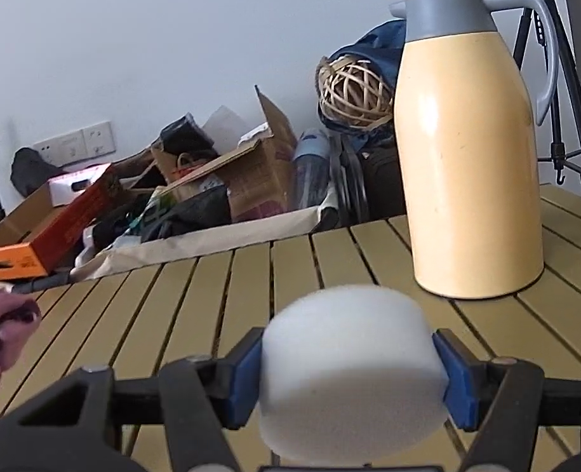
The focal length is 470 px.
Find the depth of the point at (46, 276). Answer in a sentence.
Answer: The depth is 815mm.
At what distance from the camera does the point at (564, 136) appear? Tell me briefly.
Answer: Depth: 1104mm.
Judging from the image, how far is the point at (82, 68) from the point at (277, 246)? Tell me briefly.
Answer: About 883mm, straight-line.
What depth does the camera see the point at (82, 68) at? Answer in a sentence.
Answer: It's roughly 1179mm from the lens.
